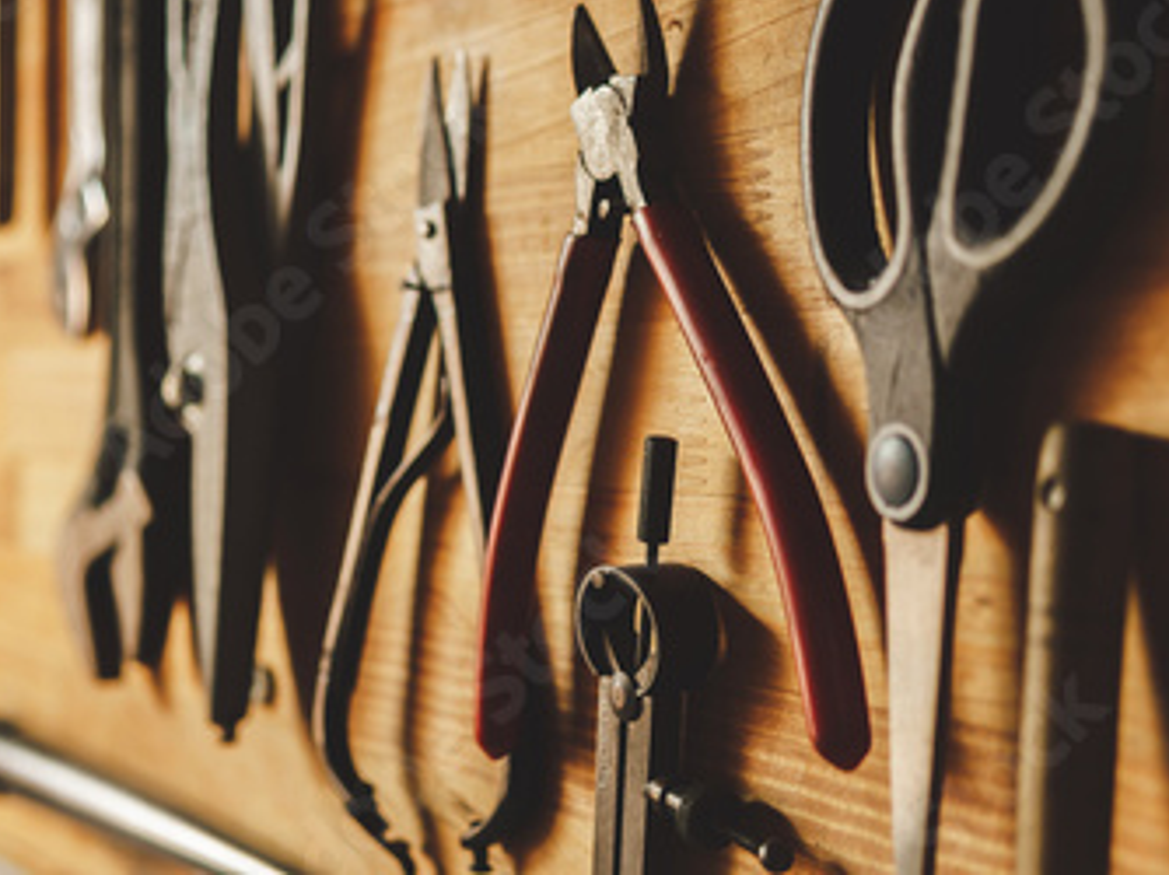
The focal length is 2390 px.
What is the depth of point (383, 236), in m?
0.576
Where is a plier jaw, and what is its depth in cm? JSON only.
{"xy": [617, 124], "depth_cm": 48.2}
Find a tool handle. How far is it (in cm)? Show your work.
Location: (768, 484)
Endpoints: (670, 204), (866, 750)
Apparent span = √((866 - 670)² + (750 - 204)²) = 580 px
Physical span ≈ 10.8 cm
Distance from the camera = focal length × physical span / apparent span = 2390 × 10.8 / 580 = 44.5 cm
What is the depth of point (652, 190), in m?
0.475
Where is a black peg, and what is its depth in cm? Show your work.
Location: (656, 495)
Endpoints: (652, 565), (659, 439)
Apparent span = √((659 - 652)² + (565 - 439)²) = 126 px
Physical span ≈ 2.5 cm
Distance from the camera = focal length × physical span / apparent span = 2390 × 2.5 / 126 = 47.4 cm
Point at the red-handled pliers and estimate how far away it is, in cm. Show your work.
Location: (722, 372)
Endpoints: (582, 8), (827, 757)
Apparent span = √((827 - 582)² + (757 - 8)²) = 788 px
Physical span ≈ 15.6 cm
Distance from the camera = focal length × physical span / apparent span = 2390 × 15.6 / 788 = 47.3 cm
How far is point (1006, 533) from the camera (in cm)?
42.8
